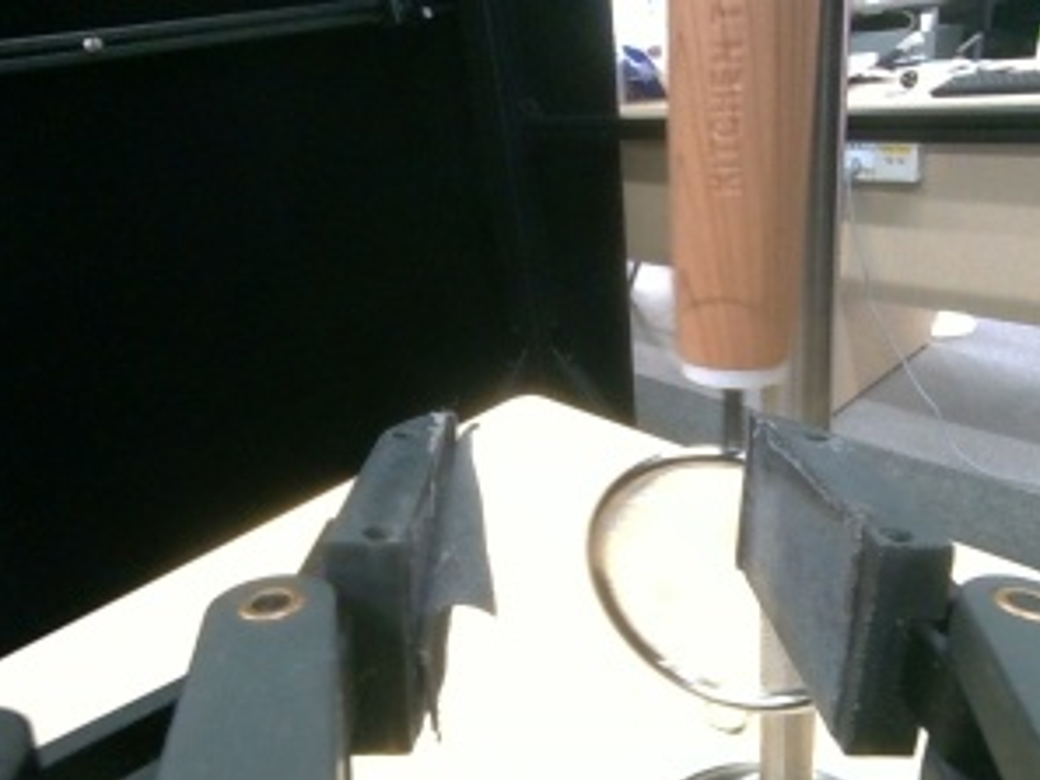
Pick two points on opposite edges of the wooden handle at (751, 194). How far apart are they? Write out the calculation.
Physical span ≈ 2.3 cm
Edge pixels: (674, 194), (810, 194)
Apparent span = 810 - 674 = 136 px
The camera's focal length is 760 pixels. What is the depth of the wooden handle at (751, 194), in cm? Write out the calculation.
Depth = focal length * physical span / apparent span = 760 * 2.3 / 136 = 12.9 cm
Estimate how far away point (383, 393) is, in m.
1.416
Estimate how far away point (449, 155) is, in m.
1.383
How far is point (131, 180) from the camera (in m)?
1.073
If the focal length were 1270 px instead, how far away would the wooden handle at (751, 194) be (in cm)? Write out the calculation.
Depth = focal length * physical span / apparent span = 1270 * 2.3 / 136 = 21.5 cm
